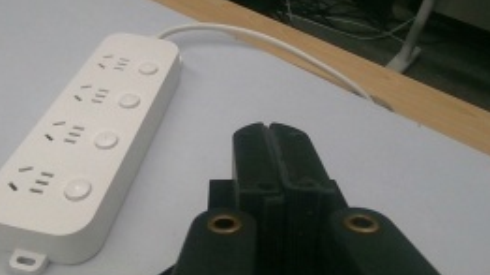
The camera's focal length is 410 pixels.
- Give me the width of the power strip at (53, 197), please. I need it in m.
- ~0.077 m
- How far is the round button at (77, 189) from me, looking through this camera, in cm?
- ~23.9 cm
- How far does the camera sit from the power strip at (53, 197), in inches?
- ~9.2 in
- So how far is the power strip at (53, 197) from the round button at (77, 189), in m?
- ~0.014 m
